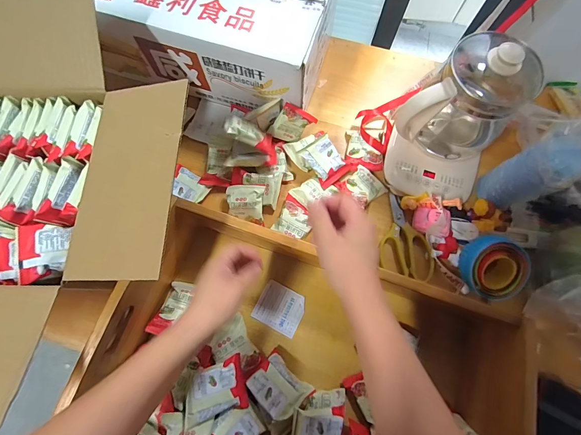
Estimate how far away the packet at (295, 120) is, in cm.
60.1
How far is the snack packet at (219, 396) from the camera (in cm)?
44.9
